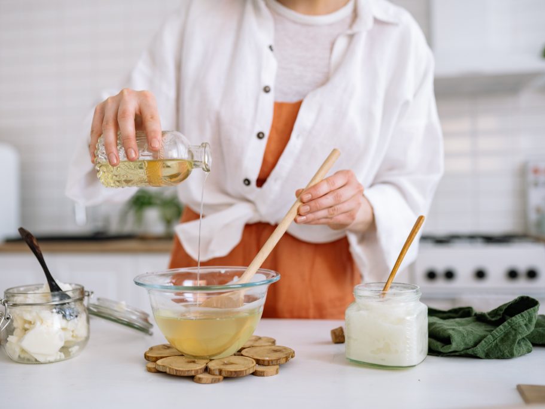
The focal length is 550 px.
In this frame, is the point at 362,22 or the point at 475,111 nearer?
the point at 362,22

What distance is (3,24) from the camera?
126 inches

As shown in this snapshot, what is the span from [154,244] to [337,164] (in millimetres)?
1427

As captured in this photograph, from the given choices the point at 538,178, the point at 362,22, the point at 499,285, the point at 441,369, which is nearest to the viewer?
the point at 441,369

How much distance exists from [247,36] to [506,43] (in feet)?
6.04

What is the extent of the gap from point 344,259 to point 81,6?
2.54 m

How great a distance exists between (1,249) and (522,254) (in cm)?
231

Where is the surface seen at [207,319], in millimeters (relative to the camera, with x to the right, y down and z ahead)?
(-89, 158, 760)

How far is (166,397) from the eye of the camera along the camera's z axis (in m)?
0.69

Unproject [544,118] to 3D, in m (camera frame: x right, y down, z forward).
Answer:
(1.37, -0.43, 2.80)

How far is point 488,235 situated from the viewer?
272cm

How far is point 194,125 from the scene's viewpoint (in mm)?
1293

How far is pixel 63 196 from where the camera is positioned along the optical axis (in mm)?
3154

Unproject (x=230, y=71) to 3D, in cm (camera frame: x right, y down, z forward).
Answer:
(-10, -31, 129)

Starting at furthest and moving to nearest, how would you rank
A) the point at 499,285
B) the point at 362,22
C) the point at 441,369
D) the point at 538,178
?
the point at 538,178
the point at 499,285
the point at 362,22
the point at 441,369

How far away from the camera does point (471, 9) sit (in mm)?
2569

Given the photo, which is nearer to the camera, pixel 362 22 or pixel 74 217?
pixel 362 22

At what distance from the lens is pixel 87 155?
1.18 metres

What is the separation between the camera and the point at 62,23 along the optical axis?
10.3ft

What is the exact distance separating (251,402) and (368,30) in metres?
0.92

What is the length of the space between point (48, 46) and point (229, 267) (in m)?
2.77

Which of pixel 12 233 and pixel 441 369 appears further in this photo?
pixel 12 233

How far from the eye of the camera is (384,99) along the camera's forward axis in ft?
4.18
